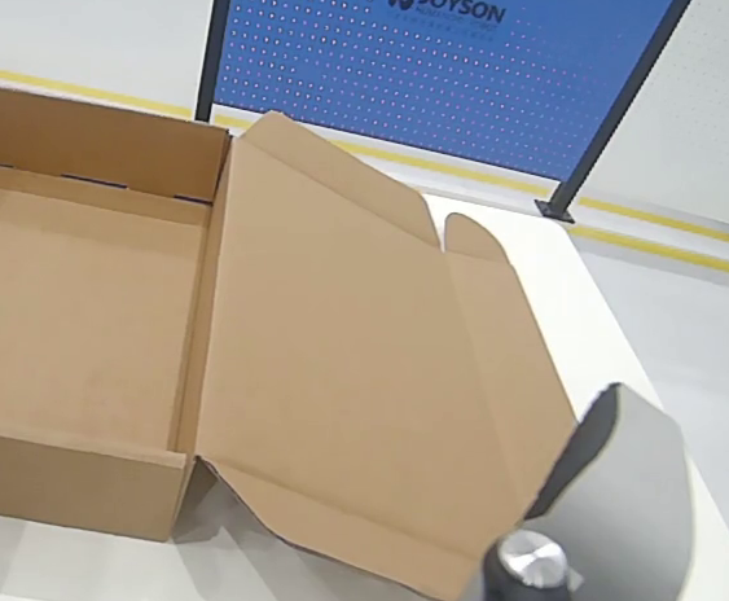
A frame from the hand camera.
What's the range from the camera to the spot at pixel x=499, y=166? 2727 millimeters
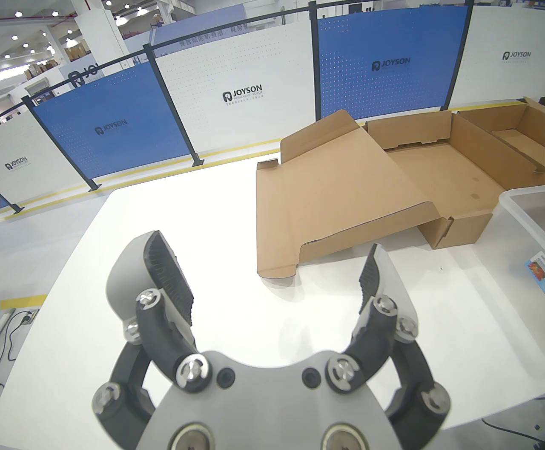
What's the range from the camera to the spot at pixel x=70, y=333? 317 millimeters
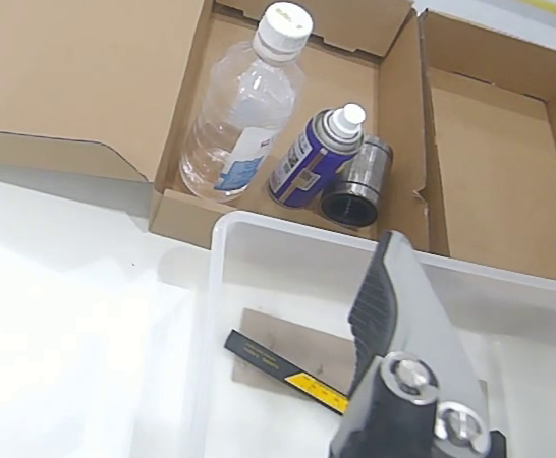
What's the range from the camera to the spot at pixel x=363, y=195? 441 millimeters
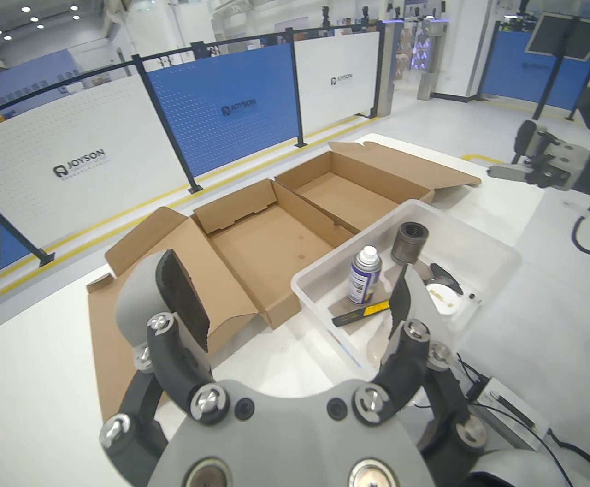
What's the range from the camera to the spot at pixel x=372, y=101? 3174 millimeters
